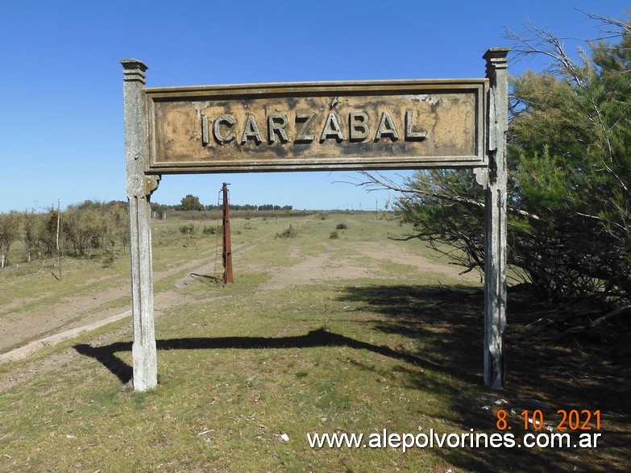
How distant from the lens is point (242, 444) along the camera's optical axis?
405 cm

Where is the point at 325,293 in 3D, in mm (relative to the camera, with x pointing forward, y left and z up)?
(12781, -325, -1775)

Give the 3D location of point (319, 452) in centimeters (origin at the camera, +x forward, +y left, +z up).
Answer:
(392, -4, -206)

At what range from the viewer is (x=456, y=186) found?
8.33m

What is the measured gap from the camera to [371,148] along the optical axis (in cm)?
521

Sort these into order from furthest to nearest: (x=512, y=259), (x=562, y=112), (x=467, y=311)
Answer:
(x=467, y=311), (x=512, y=259), (x=562, y=112)

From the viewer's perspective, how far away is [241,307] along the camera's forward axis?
36.0 ft

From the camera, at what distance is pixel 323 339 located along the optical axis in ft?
24.2

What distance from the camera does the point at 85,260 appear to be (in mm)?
25297

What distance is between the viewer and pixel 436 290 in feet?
42.4

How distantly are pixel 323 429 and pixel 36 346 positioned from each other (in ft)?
21.8

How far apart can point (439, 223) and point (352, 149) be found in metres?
4.74

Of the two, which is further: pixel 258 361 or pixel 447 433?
pixel 258 361

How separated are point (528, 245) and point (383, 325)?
10.2ft

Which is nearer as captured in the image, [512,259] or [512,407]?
[512,407]

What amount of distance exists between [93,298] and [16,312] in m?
2.38

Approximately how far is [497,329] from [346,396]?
2.06 m

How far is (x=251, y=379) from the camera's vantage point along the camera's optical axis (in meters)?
5.70

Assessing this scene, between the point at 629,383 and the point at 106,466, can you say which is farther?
the point at 629,383

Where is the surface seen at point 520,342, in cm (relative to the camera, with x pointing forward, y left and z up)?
(704, -351, -180)

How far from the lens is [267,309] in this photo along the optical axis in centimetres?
1041

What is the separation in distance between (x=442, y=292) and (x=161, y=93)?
31.0ft

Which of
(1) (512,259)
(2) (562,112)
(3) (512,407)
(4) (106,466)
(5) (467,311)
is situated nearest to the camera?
(4) (106,466)
